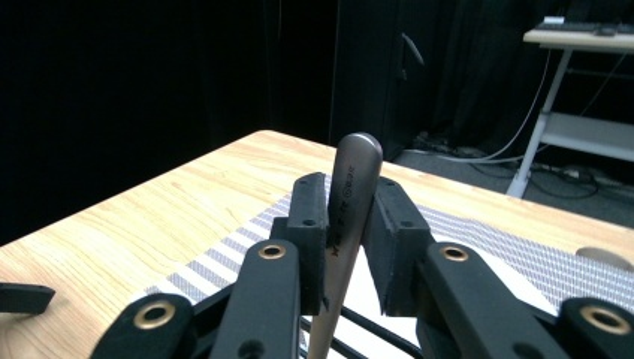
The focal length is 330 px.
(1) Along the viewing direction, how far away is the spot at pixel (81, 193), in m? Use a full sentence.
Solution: The spot at pixel (81, 193) lies at roughly 1.025 metres from the camera.
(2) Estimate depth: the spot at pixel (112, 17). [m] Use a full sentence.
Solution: The range from the camera to the spot at pixel (112, 17) is 0.947 metres.
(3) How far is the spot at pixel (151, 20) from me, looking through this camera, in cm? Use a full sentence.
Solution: In this image, the depth of the spot at pixel (151, 20) is roughly 103.6 centimetres.
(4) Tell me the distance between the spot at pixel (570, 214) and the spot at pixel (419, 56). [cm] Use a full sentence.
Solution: The spot at pixel (419, 56) lies at a distance from the spot at pixel (570, 214) of about 111.7 centimetres.
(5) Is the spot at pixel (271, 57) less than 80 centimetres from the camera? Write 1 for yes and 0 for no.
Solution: 0
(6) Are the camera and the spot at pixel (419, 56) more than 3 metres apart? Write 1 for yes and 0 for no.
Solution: 0
